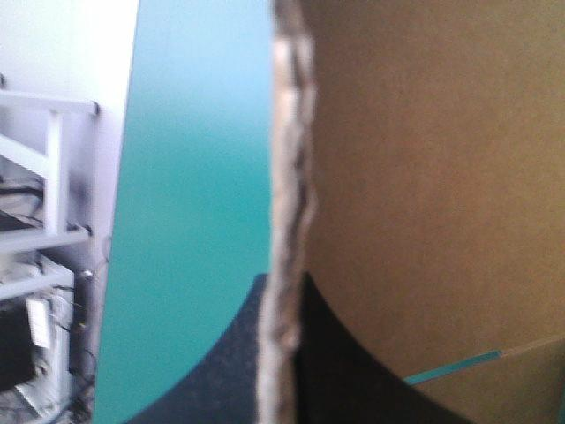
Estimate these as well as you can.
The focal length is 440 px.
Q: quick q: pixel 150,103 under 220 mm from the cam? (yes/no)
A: No
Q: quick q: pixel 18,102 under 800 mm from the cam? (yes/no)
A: No
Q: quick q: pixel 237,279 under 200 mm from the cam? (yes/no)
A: No
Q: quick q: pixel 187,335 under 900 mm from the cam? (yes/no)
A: Yes
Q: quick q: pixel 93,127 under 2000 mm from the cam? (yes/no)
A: Yes
